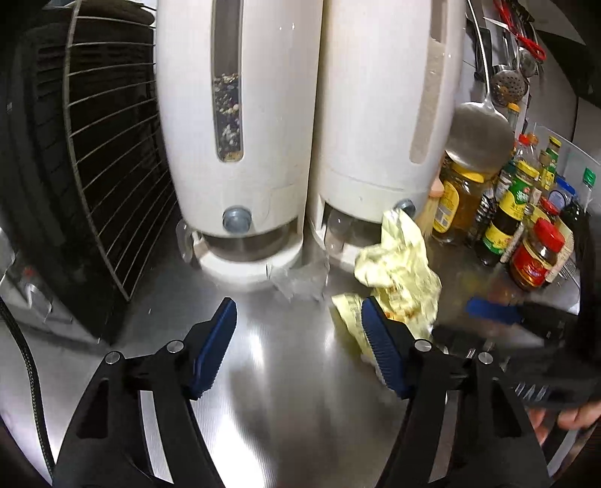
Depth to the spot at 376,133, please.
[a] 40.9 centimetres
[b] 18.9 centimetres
b
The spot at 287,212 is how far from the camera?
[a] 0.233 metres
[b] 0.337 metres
a
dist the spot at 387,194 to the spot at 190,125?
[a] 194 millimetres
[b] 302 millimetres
a
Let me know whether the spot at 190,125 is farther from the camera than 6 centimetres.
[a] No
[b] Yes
b
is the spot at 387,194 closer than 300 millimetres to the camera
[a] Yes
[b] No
a
